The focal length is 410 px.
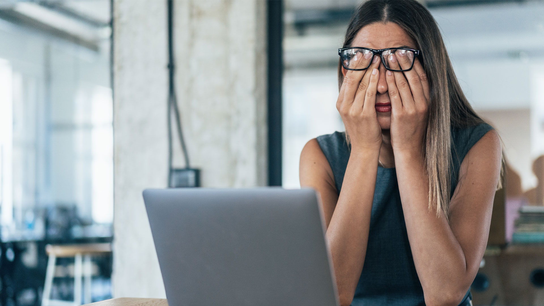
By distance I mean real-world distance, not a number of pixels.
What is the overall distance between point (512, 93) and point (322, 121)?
31.0 inches

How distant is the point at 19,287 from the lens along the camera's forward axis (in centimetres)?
206

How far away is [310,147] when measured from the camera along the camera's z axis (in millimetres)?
1141

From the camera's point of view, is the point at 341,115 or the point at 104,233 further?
the point at 104,233

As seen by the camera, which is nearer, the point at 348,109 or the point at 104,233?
the point at 348,109

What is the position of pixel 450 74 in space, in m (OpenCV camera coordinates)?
(0.43, -0.19, 1.00)

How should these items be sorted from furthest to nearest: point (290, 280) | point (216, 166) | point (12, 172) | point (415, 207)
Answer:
point (12, 172) → point (216, 166) → point (415, 207) → point (290, 280)

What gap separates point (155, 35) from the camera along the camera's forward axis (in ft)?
5.31

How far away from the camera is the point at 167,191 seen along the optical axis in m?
0.56

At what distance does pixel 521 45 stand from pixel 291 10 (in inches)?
38.1

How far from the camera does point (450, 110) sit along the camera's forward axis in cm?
102

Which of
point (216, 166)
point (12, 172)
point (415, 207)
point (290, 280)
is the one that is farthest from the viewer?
point (12, 172)

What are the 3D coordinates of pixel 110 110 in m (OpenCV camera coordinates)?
(-0.77, -0.20, 1.97)

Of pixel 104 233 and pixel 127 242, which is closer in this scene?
pixel 127 242

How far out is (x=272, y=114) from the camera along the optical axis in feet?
5.69

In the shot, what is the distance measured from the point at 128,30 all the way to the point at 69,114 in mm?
837

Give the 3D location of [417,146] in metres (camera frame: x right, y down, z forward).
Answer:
(0.32, -0.01, 0.91)

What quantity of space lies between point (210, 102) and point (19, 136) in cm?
116

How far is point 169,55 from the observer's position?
1.61 m

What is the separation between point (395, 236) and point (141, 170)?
1.01 m

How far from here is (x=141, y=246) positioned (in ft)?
5.22

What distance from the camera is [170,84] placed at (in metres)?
1.60

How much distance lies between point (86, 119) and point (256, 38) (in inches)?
44.7
